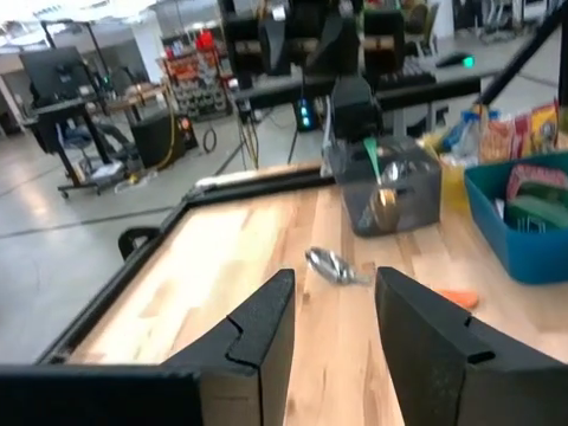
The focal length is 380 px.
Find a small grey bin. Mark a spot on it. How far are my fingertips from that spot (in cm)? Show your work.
Where the fingertips would meet: pixel (336, 284), depth ≈ 11.0 cm
Small grey bin: pixel (417, 187), depth ≈ 50.3 cm
Forward = object depth − fingertip depth = 50.3 − 11.0 = 39.3 cm
Right of the fingertips ≈ 14.3 cm
Down from the fingertips ≈ -5.8 cm
Distance = √(forward² + right² + down²) = √(39.3² + 14.3² + (-5.8)²) = 42.2 cm
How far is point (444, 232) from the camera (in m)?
0.506
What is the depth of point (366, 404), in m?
0.308
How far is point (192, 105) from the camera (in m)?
5.274
